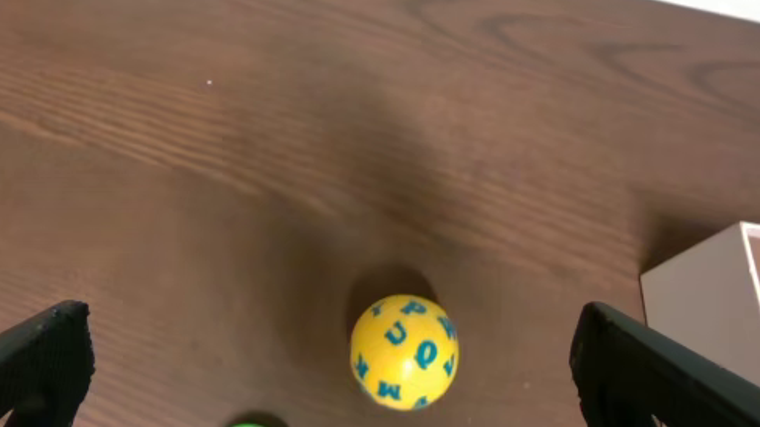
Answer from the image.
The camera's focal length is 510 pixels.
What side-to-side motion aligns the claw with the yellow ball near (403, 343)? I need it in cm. 4.4 centimeters to the right
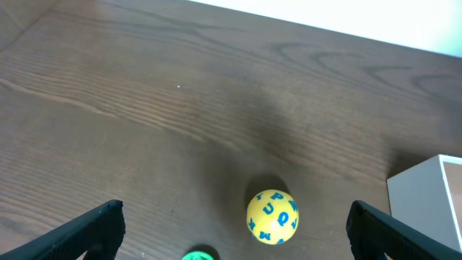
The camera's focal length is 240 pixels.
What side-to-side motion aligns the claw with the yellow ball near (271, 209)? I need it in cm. 4.6 centimeters to the right
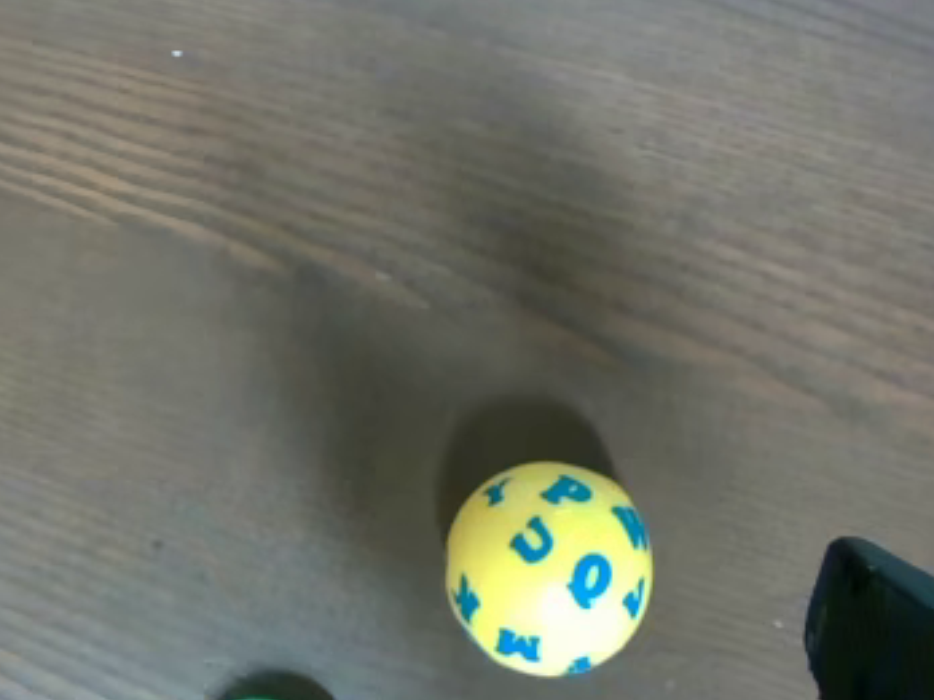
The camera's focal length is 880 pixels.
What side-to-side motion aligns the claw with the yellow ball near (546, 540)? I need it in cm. 4.9 centimeters to the right
